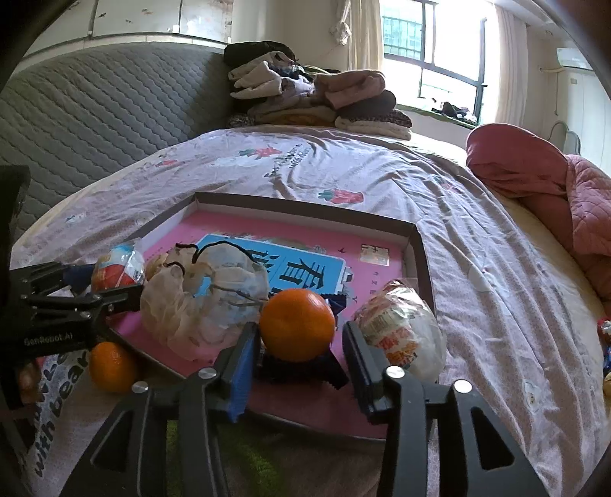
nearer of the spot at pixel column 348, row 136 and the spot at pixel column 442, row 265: the spot at pixel column 442, row 265
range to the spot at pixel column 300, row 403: 5 inches
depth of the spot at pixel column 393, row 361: 4 inches
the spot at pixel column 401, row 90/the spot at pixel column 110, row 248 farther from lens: the spot at pixel column 401, row 90
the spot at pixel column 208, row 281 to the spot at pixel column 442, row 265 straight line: 9 inches
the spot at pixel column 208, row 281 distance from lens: 5 inches
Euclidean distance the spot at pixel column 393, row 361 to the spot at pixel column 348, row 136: 31 inches
